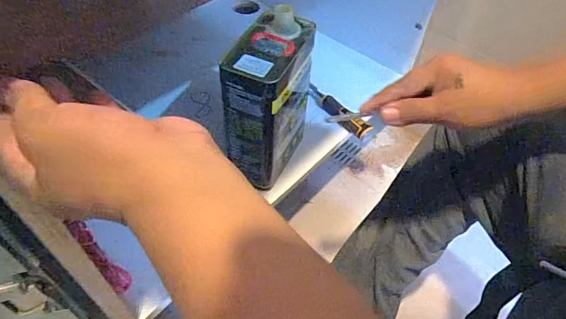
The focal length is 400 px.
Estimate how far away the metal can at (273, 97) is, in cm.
65.2
